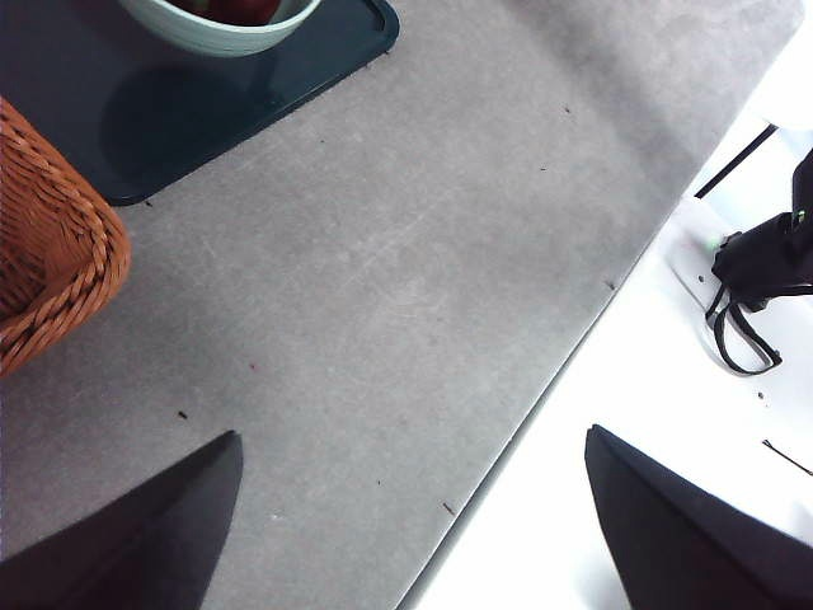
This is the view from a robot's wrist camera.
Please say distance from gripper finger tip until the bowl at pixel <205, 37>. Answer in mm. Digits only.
253
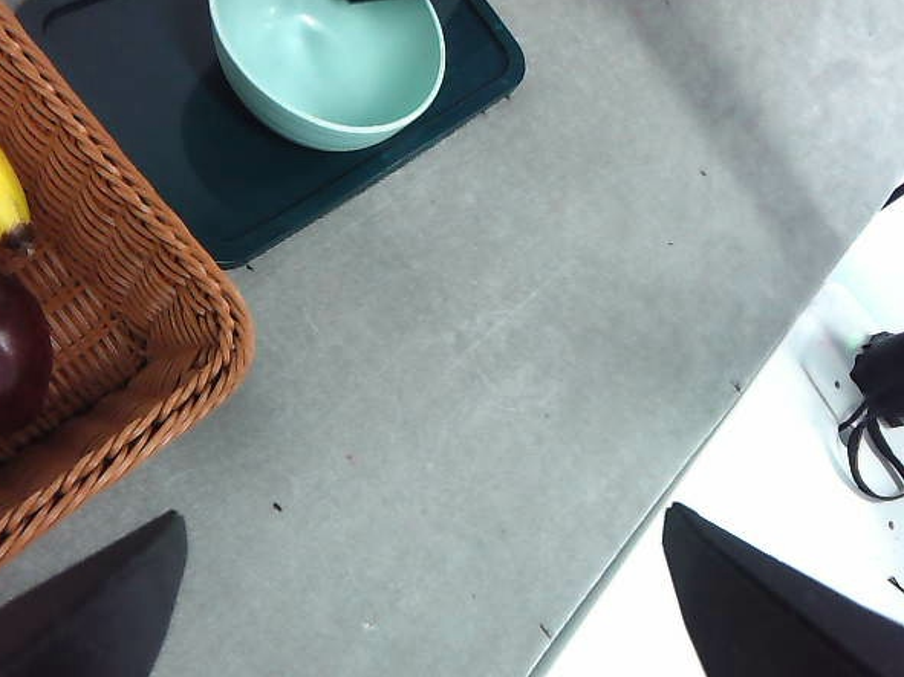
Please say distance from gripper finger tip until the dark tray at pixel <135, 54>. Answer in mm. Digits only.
340
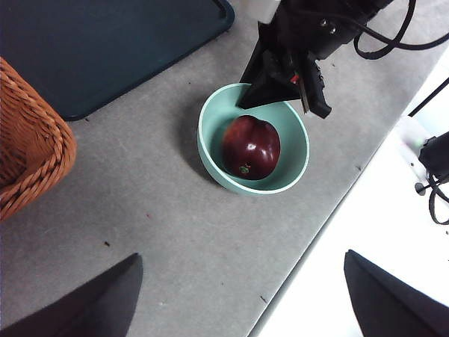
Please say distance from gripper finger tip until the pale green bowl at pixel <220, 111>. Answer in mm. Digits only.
258
